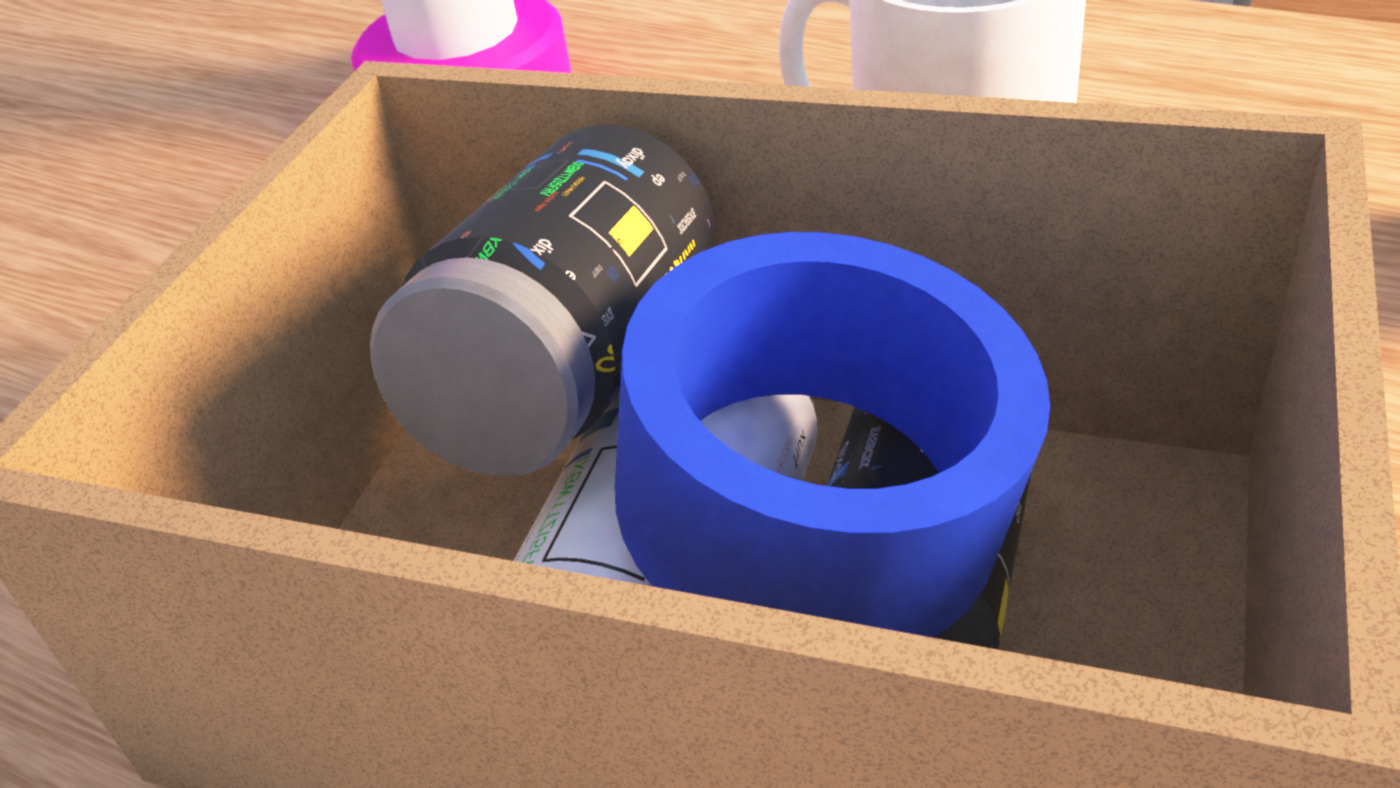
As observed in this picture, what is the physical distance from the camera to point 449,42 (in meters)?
0.61

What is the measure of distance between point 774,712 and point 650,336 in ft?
0.32

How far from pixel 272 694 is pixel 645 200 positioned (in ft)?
0.53

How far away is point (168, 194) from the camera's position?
620mm

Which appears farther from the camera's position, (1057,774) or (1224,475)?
(1224,475)

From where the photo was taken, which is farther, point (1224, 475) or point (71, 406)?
point (1224, 475)

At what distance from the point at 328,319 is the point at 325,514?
0.212ft

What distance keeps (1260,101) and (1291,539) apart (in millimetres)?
337

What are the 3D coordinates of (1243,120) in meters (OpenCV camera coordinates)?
(0.145, -0.073, 0.347)

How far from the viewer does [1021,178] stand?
0.37 m

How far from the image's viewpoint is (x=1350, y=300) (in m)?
0.29

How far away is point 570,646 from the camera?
0.26m

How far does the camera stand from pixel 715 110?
0.39m

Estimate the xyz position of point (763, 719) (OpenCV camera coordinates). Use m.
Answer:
(0.012, 0.063, 0.251)

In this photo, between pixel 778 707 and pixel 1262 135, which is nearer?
pixel 778 707

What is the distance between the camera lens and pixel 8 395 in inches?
20.29

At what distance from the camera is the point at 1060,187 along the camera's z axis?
0.37m

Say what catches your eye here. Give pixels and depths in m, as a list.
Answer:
- jar [537,300]: 0.314 m
